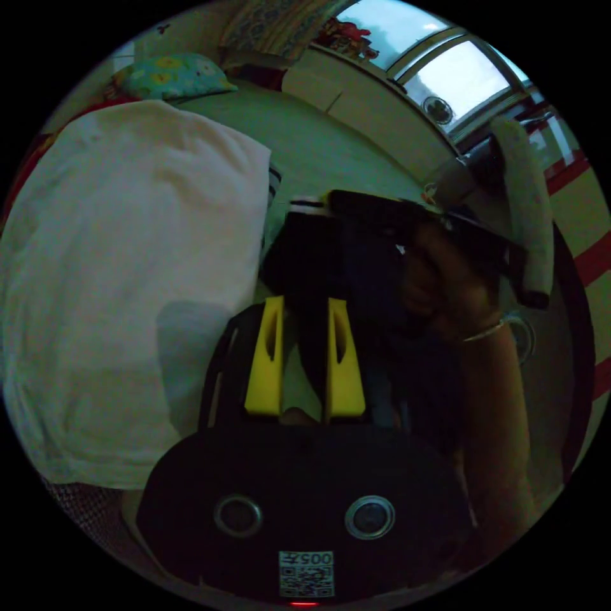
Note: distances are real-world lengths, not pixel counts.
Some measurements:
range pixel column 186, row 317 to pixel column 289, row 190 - 351 millimeters
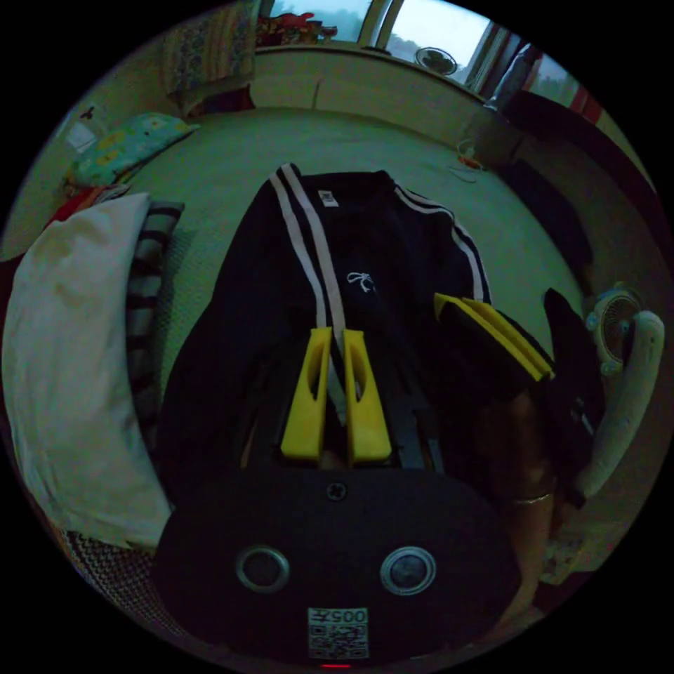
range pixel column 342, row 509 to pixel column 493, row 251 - 580 millimeters
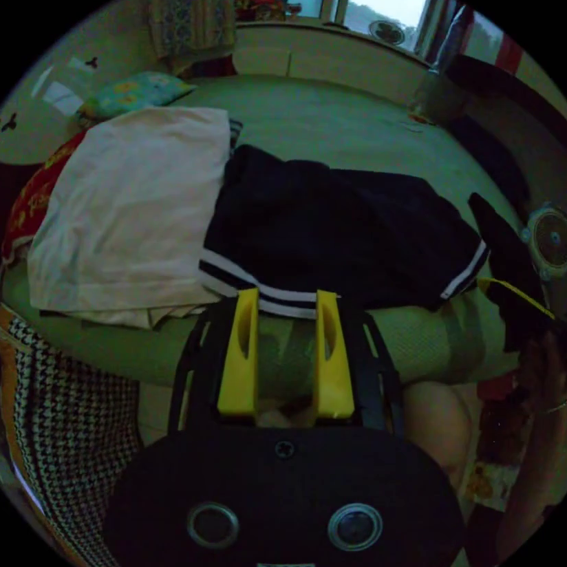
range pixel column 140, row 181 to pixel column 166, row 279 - 169 millimeters
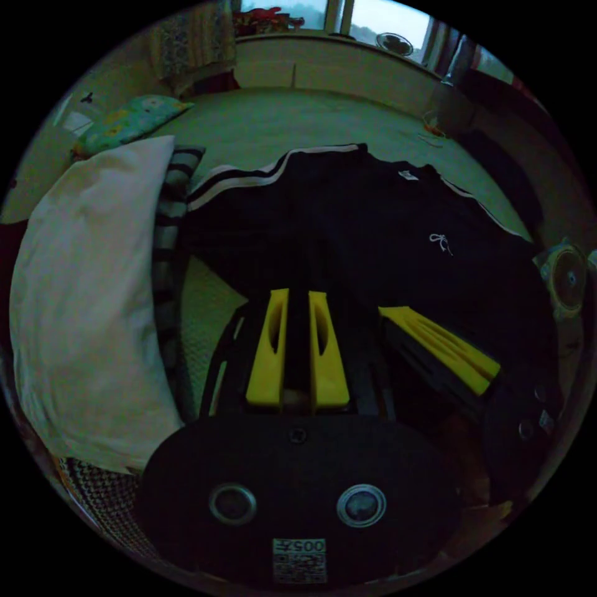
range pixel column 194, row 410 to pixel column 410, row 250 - 356 millimeters
